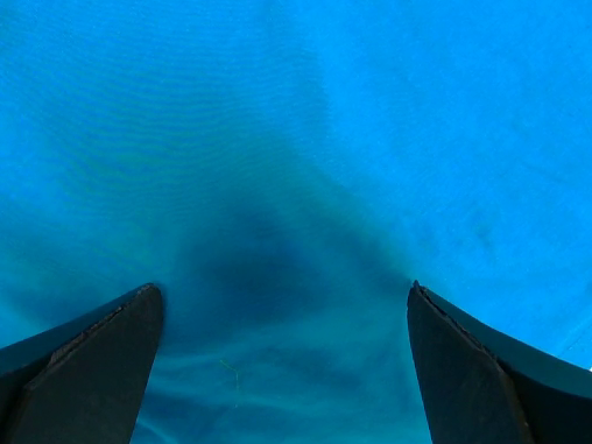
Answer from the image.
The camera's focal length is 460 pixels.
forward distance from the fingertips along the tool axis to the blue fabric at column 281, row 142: 38 millimeters
